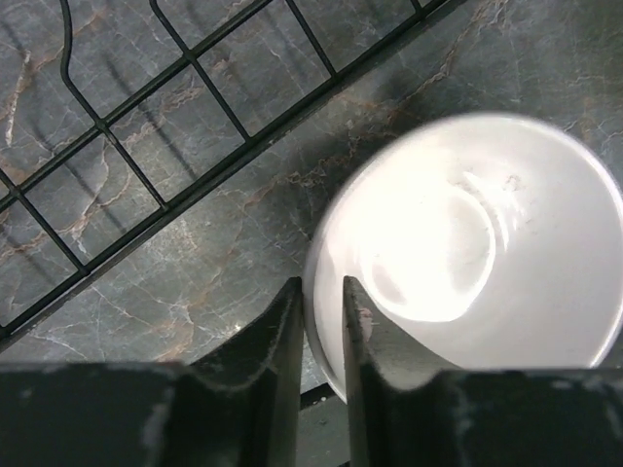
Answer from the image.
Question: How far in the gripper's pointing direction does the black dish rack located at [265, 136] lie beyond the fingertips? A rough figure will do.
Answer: About 5 centimetres, forward only.

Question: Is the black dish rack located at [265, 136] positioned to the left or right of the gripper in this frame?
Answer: left

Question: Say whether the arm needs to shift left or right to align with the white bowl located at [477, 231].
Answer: Right, that's it.

